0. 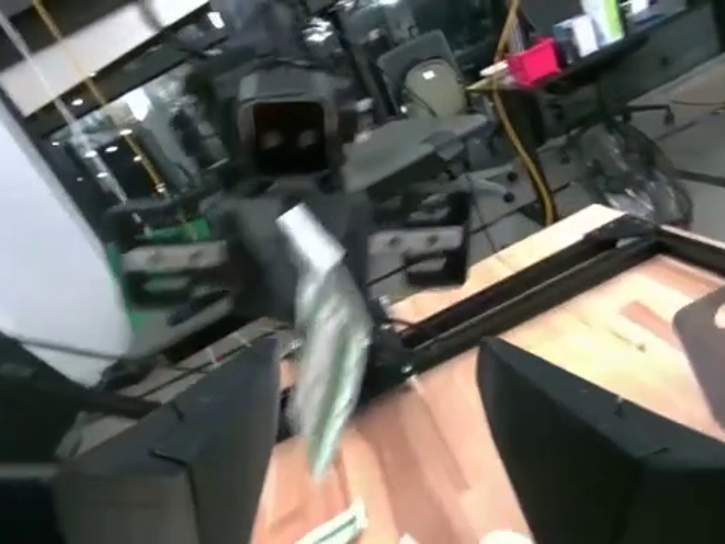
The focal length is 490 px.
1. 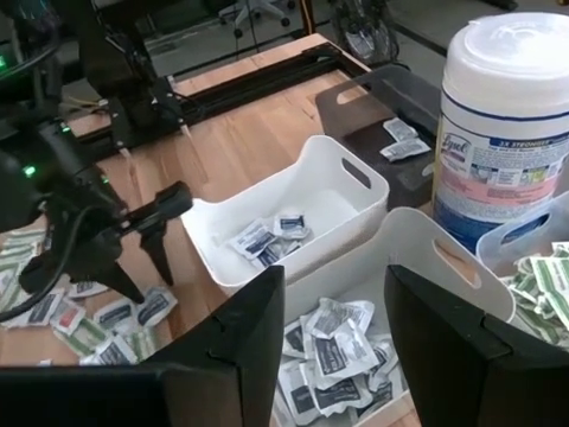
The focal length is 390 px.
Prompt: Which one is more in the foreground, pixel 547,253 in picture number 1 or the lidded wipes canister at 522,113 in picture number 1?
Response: Should be the lidded wipes canister at 522,113 in picture number 1.

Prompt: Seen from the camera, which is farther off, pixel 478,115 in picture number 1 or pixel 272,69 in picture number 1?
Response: Pixel 272,69 in picture number 1 sits farther back.

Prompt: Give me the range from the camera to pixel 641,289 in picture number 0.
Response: Roughly 51.4 cm.

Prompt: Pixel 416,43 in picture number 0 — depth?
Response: 314.6 cm.

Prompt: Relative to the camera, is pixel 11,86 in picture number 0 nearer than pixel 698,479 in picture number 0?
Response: no

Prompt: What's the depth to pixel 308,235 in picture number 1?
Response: The depth is 45.1 cm.

